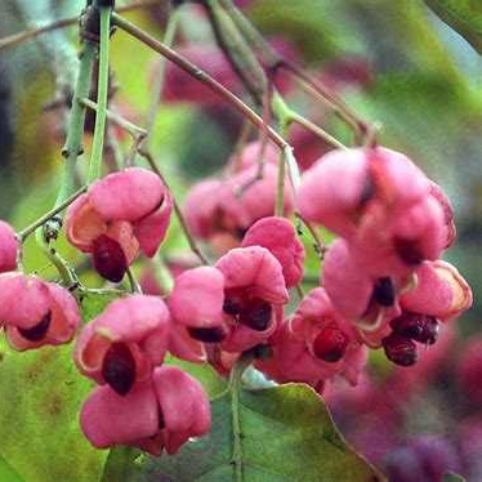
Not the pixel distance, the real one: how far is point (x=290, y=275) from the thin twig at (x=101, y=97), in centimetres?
about 3.0 centimetres
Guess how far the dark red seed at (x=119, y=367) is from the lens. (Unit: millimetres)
about 201 millimetres
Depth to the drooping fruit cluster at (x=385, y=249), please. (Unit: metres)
about 0.193 metres
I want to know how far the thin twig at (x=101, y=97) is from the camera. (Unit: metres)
about 0.216 metres
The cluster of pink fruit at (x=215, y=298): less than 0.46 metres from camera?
yes
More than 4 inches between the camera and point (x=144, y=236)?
yes
